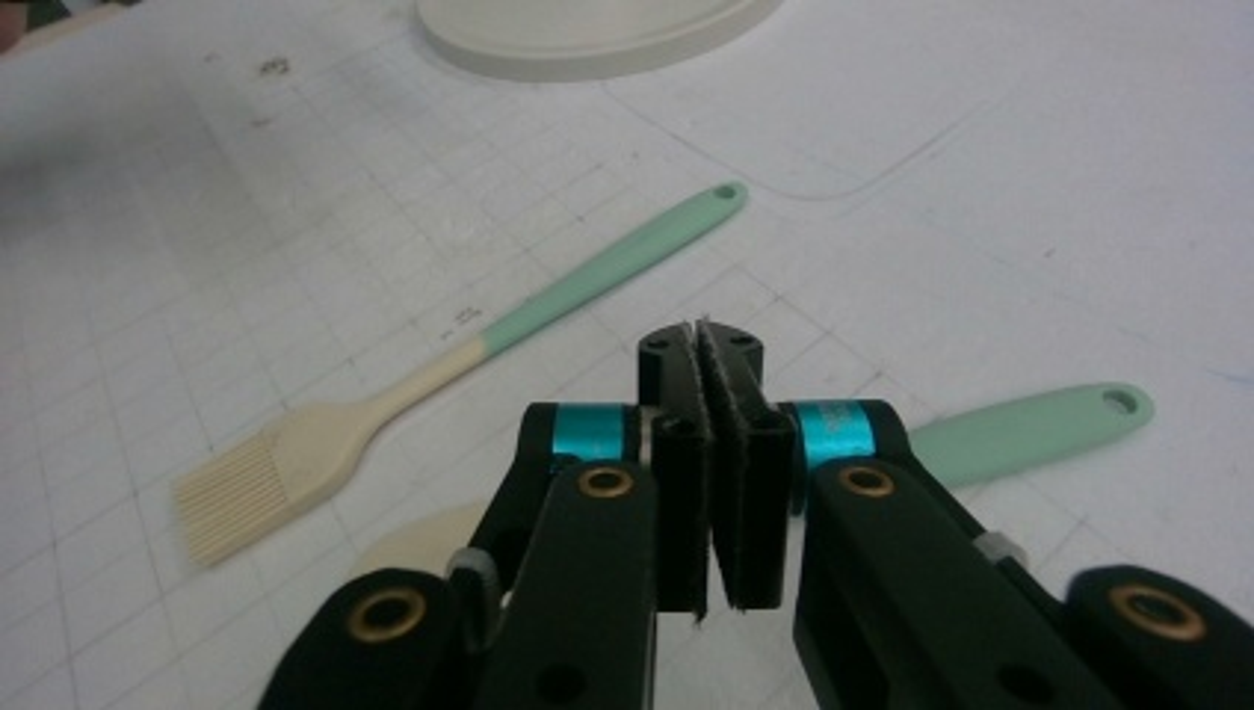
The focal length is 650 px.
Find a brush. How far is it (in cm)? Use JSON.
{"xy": [288, 465], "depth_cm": 18.1}
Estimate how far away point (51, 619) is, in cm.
17.2
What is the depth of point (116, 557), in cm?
18.0
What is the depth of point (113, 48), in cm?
39.4
